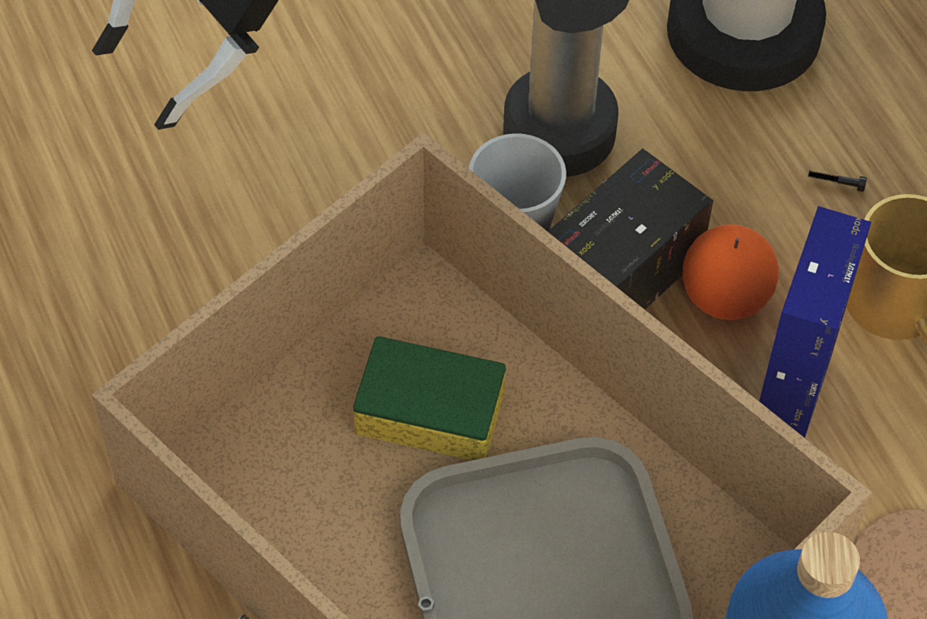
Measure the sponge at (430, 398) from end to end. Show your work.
Physical size ≈ 9.8 cm
Edges: (360, 383), (498, 414)
Apparent size = √((498 - 360)² + (414 - 383)²) = 141 px
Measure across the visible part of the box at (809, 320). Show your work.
Physical size ≈ 3.8 cm
Edges: (781, 312), (839, 330)
Apparent size = √((839 - 781)² + (330 - 312)²) = 61 px
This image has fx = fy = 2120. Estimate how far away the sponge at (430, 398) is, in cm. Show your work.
Depth = focal length × physical size / apparent size = 2120 × 9.8 / 141 = 147.3 cm
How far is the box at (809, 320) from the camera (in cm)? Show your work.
Depth = focal length × physical size / apparent size = 2120 × 3.8 / 61 = 132.1 cm
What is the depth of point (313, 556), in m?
1.433
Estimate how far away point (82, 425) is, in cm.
149.0
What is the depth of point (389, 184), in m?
1.472
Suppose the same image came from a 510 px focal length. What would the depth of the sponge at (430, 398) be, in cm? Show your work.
Depth = focal length × physical size / apparent size = 510 × 9.8 / 141 = 35.4 cm
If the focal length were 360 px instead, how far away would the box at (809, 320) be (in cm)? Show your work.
Depth = focal length × physical size / apparent size = 360 × 3.8 / 61 = 22.4 cm
